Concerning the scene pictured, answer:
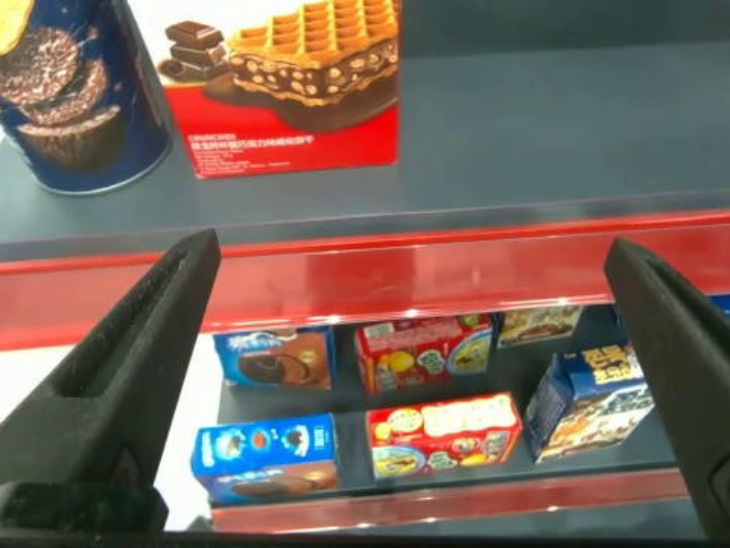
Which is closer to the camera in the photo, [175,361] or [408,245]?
[175,361]

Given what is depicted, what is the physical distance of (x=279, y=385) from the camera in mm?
564

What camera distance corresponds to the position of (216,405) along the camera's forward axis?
0.565m

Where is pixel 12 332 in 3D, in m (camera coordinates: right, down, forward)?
(-0.150, 0.025, 0.212)

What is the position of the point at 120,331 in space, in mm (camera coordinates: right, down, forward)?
(-45, 11, 92)

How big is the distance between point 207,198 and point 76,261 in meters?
0.058

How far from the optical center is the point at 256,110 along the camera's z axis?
0.203 meters

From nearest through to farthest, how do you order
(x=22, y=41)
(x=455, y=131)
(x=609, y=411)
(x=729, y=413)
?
1. (x=729, y=413)
2. (x=22, y=41)
3. (x=455, y=131)
4. (x=609, y=411)

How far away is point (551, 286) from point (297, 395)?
1.301 ft

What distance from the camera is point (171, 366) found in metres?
0.099

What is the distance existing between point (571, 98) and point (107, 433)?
0.268 m

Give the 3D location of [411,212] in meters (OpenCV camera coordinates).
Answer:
(0.019, -0.026, 0.209)

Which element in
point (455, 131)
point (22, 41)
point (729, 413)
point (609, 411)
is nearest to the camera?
point (729, 413)

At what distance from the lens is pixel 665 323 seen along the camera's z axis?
0.329ft

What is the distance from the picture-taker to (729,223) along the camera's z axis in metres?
0.210

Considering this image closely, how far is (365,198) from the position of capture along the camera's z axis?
0.216 metres

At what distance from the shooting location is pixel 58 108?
196 mm

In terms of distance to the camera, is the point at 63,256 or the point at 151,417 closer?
the point at 151,417

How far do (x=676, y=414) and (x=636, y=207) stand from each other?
5.57 inches

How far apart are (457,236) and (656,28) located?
216 mm

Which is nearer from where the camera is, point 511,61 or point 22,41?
point 22,41

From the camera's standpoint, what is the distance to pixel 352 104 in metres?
0.204

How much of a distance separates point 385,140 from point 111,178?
12.3 centimetres
